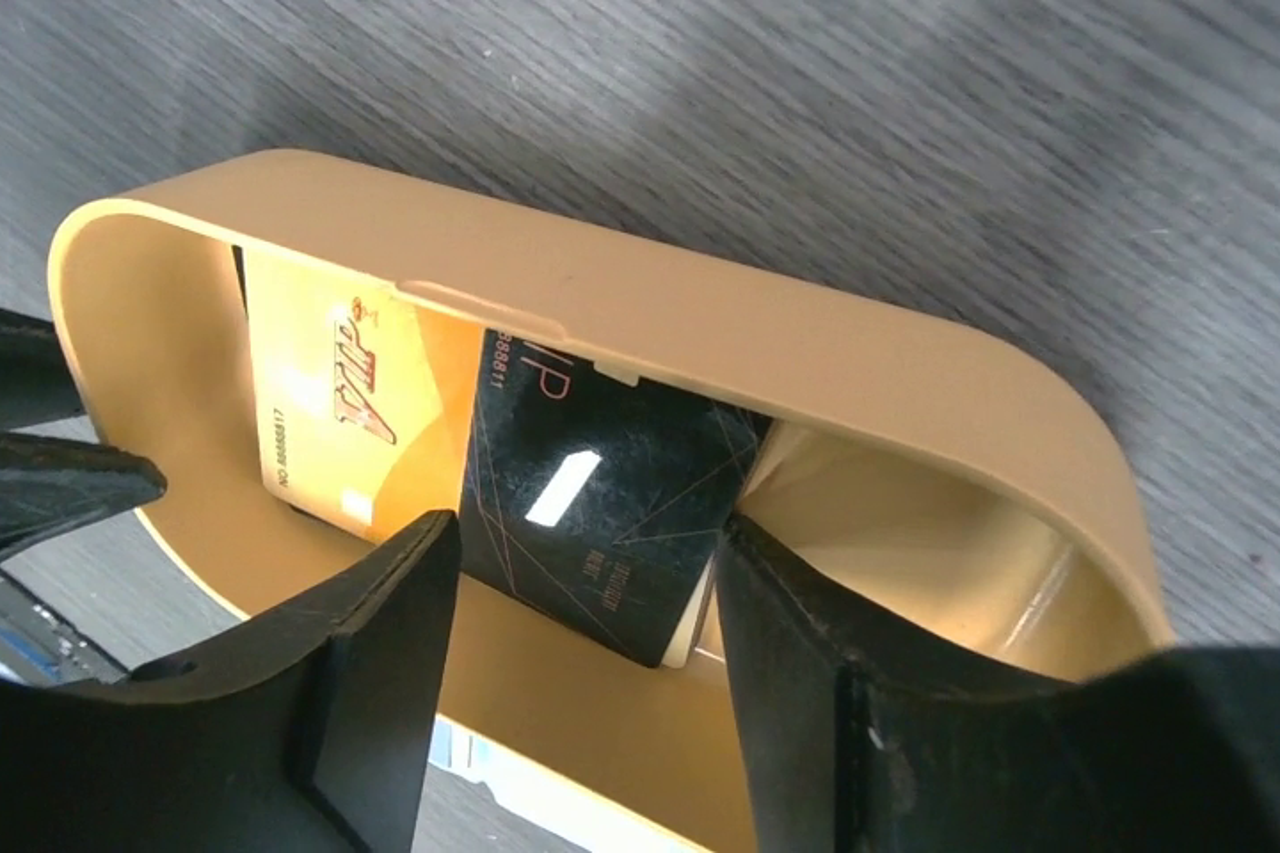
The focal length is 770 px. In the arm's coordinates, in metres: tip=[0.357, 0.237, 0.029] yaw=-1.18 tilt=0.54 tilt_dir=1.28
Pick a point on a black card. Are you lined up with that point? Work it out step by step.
Black card: pixel (608, 462)
Where the gripper would land: (584, 525)
Offset right in the picture ≈ 0.005 m
Offset up in the picture ≈ 0.016 m
Picture right, in the arm's axes = (cos(yaw), sin(yaw)) = (cos(-1.18), sin(-1.18)) = (0.381, -0.925)
Picture up, in the arm's axes = (-sin(yaw), cos(yaw)) = (0.925, 0.381)
Move = offset right × picture right + offset up × picture up = 0.005 × (0.381, -0.925) + 0.016 × (0.925, 0.381) = (0.017, 0.001) m
New position = tip + move = (0.357, 0.237) + (0.017, 0.001) = (0.374, 0.238) m
Distance to move = √(0.017² + 0.001²) = 0.017 m
Lined up (within 0.02 m)? 0.017 < 0.02, so yes
